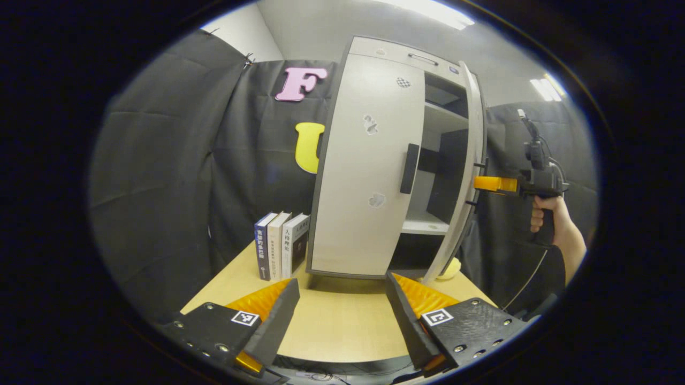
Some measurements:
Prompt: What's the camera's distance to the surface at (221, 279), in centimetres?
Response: 43.1 centimetres

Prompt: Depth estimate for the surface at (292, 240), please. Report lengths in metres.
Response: 0.550 metres

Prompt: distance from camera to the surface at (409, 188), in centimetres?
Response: 42.2 centimetres

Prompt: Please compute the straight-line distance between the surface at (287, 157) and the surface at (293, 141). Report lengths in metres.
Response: 0.107 metres

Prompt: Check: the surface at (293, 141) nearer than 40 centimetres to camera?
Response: no

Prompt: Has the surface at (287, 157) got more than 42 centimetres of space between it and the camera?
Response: yes

